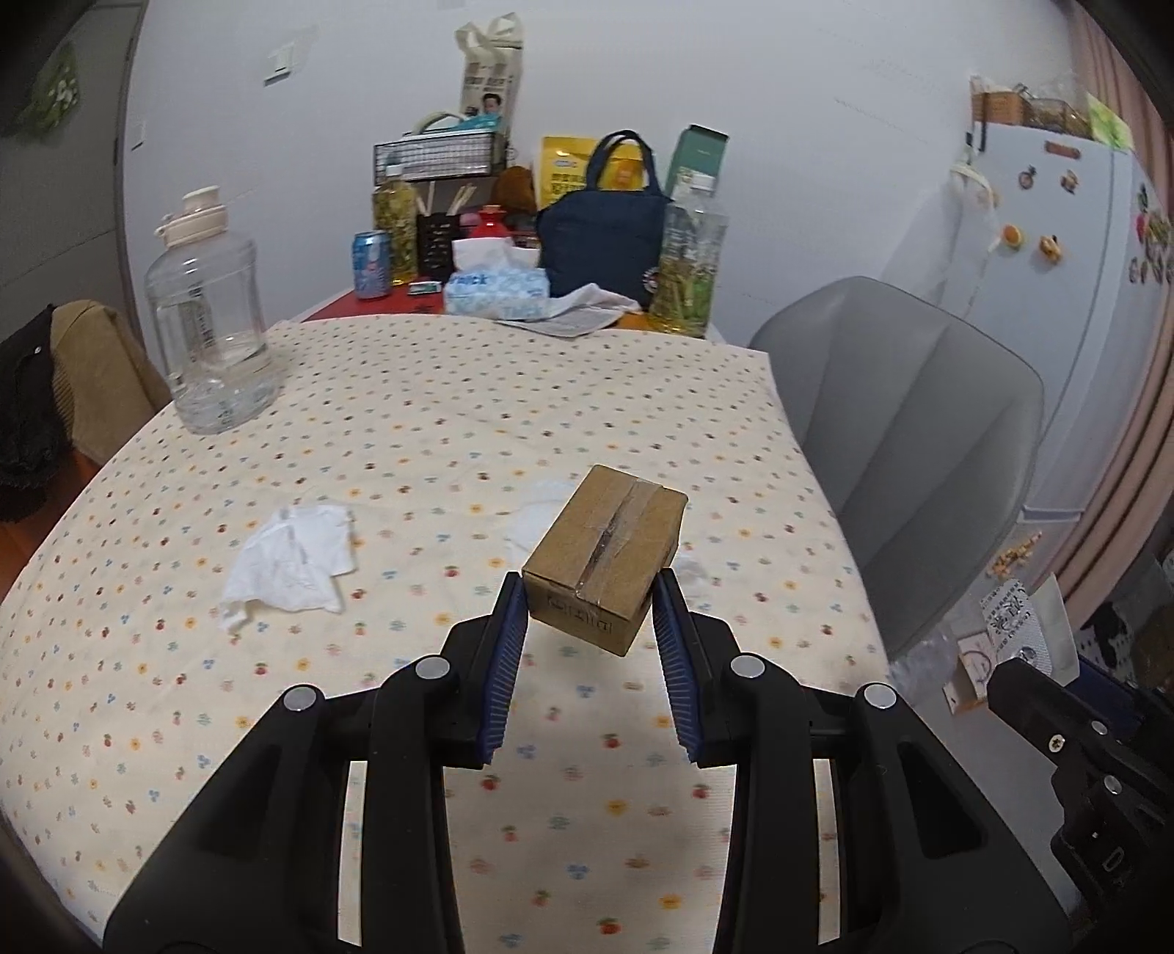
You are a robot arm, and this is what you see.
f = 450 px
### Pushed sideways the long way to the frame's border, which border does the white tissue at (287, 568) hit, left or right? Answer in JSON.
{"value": "right"}

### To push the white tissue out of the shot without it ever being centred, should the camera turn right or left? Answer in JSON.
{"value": "right"}

